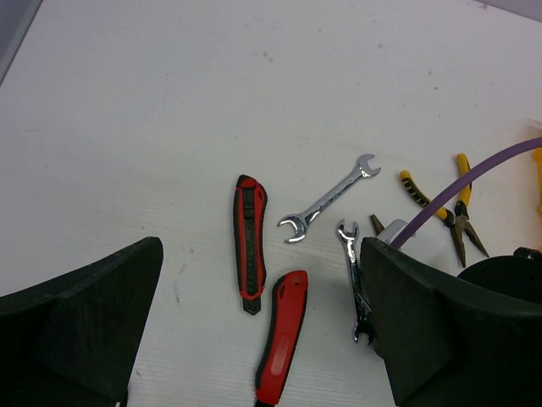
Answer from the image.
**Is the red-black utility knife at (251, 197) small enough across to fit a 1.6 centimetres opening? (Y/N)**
N

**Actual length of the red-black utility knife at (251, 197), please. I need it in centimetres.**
15.4 centimetres

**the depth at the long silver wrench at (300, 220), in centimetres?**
40.4 centimetres

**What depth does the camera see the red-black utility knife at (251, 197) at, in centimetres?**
38.6 centimetres

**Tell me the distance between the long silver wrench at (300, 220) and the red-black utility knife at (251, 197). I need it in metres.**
0.067 metres

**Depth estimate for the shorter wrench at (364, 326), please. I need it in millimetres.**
386 millimetres

